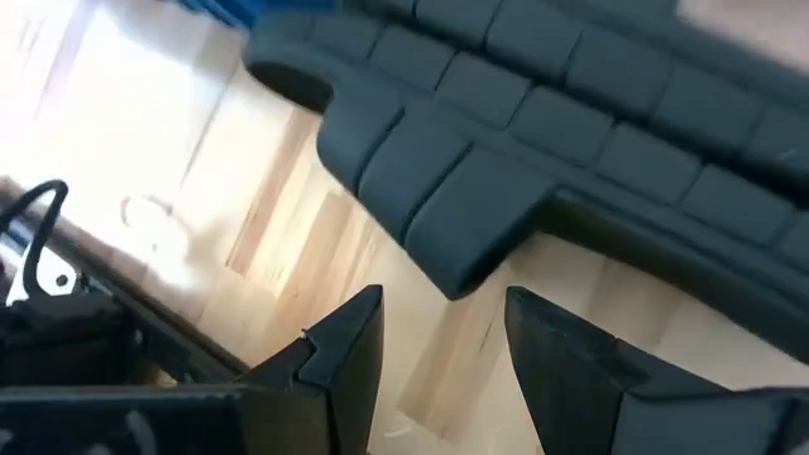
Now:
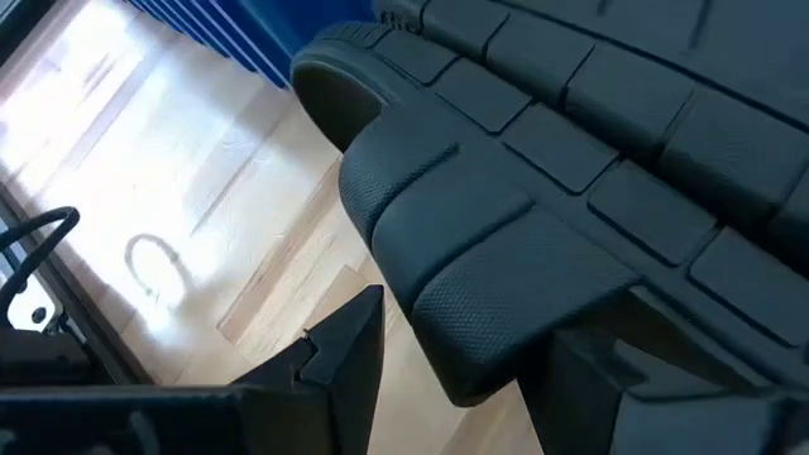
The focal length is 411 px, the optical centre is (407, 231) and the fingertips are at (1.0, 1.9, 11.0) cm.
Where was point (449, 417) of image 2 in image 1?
[435, 306]
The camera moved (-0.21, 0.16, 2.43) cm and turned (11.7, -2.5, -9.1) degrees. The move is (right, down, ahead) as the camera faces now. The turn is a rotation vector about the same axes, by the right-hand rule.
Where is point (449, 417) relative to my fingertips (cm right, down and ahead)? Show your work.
In image 1: (435, 306)
Lens distortion: small, but the parallax is too slight for a reliable depth
Depth by eye ~ 17.4 cm
Right of the camera = (x - centre x) * depth / focal length = (449 - 407) * 17.4 / 411 = 1.8 cm
Down from the camera = (y - centre y) * depth / focal length = (417 - 231) * 17.4 / 411 = 7.9 cm
From the fingertips = (right, down, depth) - fingertips = (1.8, 7.9, 17.4) - (1.0, 1.9, 11.0) = (0.8, 6.0, 6.4) cm
Would the fingertips close on that exact spot? no
